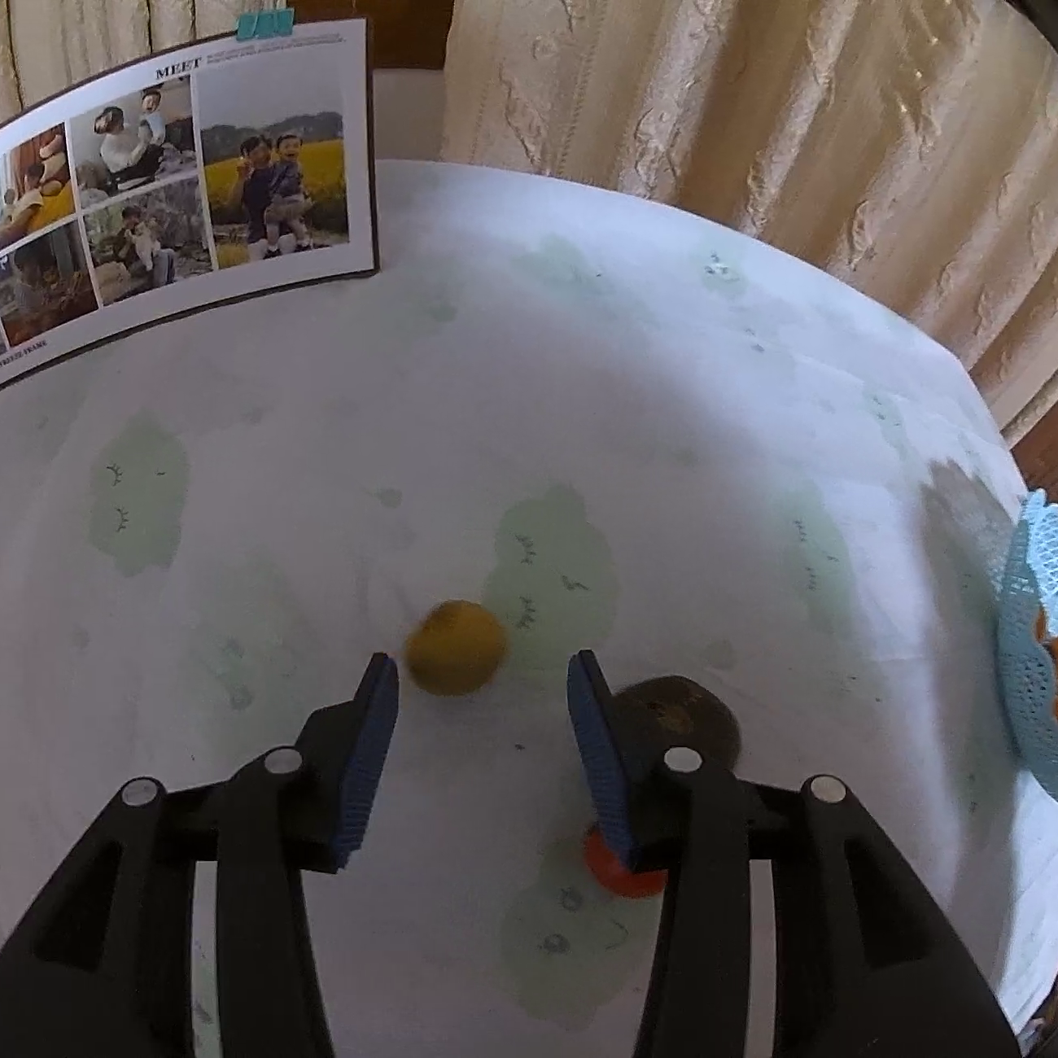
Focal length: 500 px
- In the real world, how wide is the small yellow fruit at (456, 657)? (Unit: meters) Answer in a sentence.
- The small yellow fruit at (456, 657) has a width of 0.030 m.
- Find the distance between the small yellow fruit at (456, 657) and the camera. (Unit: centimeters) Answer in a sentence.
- The small yellow fruit at (456, 657) has a depth from the camera of 13.4 cm.
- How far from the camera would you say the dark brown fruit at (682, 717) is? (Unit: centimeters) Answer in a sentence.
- From where the picture was taken, the dark brown fruit at (682, 717) is about 12.1 cm away.
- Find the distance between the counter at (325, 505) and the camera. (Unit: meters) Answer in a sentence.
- The depth of the counter at (325, 505) is 0.162 m.
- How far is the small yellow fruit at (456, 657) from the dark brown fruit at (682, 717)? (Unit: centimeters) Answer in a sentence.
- Measured point to point, the small yellow fruit at (456, 657) and the dark brown fruit at (682, 717) are 6.4 cm apart.
